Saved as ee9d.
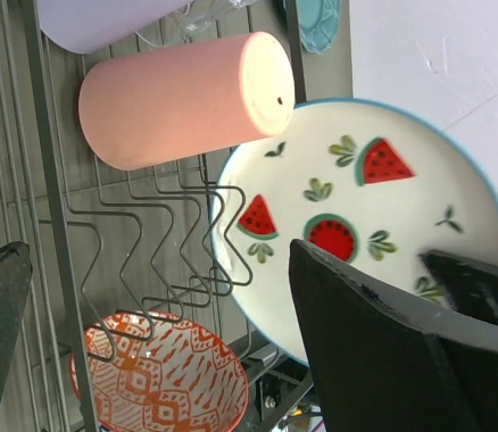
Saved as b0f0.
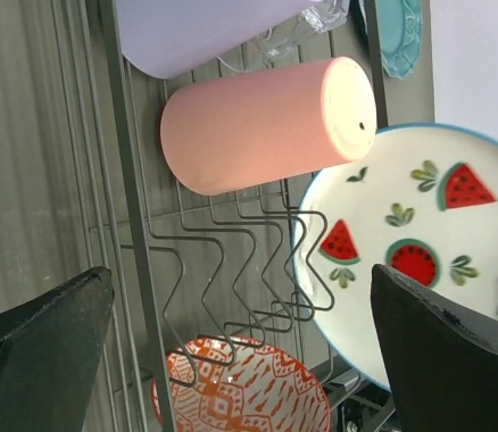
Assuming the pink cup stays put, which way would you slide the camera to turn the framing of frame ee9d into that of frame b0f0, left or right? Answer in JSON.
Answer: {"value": "left"}
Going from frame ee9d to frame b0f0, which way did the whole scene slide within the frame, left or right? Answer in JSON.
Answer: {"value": "right"}
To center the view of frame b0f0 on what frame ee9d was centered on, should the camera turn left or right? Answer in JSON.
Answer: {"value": "right"}
